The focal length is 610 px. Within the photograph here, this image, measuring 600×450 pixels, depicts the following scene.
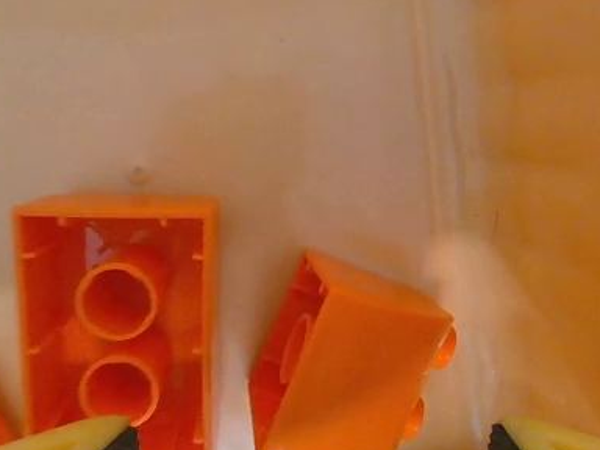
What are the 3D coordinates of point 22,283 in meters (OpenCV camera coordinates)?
(-0.044, 0.009, 0.097)

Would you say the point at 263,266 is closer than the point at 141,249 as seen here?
No

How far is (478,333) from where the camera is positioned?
129 mm

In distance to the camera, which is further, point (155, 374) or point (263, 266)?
point (263, 266)

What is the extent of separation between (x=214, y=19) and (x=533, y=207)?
71mm

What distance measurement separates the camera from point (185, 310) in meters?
0.102

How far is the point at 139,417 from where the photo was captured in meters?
0.102

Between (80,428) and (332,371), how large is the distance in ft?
0.133

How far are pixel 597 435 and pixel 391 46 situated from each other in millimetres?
81

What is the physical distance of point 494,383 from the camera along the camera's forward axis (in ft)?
0.430

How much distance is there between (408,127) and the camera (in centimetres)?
12.2

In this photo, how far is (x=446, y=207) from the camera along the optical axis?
12.5cm

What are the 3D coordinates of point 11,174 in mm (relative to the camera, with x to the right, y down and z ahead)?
(-55, -10, 118)

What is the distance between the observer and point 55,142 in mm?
118

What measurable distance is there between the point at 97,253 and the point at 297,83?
4.9 cm

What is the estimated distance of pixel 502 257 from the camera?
0.125 metres

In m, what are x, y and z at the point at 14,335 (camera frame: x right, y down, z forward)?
(-0.057, 0.022, 0.123)

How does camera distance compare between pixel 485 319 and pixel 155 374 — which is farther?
pixel 485 319

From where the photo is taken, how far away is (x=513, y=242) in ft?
0.402

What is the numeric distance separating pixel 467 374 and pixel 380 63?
0.068m

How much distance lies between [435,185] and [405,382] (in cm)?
4.1
